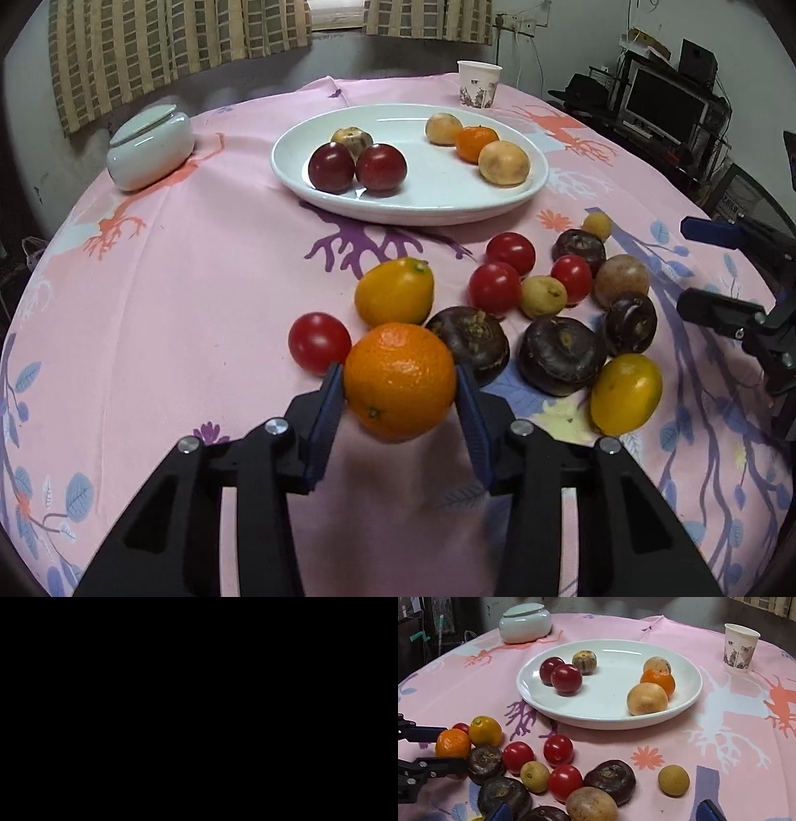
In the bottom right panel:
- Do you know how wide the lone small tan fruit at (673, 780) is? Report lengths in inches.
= 1.1
